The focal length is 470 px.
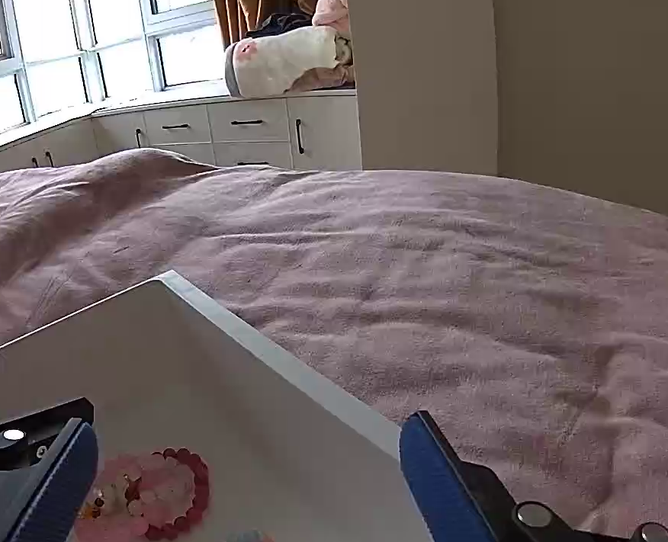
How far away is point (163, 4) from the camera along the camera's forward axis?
221.9 cm

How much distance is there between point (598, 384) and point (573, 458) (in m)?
0.08

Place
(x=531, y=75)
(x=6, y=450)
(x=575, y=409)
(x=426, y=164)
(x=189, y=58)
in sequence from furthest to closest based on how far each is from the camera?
1. (x=189, y=58)
2. (x=426, y=164)
3. (x=531, y=75)
4. (x=575, y=409)
5. (x=6, y=450)

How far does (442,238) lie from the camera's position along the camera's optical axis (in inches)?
20.36

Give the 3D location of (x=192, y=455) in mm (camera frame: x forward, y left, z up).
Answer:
(290, 93, -126)

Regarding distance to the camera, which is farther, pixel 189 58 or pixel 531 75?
pixel 189 58

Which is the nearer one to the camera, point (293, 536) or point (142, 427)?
point (293, 536)

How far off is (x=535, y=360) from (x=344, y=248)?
25.6 cm

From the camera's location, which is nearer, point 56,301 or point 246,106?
point 56,301

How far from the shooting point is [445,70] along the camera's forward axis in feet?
3.60

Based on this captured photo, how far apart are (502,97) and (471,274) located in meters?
0.85

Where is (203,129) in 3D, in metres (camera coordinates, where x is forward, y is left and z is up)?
(1.807, 0.515, 0.587)

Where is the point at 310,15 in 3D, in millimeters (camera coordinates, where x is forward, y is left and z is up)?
(1712, 56, 1040)

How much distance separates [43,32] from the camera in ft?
7.21

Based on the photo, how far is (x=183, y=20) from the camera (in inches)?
86.71

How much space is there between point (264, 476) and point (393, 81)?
110.5cm

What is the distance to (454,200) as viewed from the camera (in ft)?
2.05

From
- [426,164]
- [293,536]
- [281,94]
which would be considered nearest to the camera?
[293,536]

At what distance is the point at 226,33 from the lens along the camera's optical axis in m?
2.04

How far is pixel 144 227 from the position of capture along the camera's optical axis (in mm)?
604

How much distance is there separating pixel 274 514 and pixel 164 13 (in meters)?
2.68

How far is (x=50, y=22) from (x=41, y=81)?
416 mm

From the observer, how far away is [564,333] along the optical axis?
1.203 ft
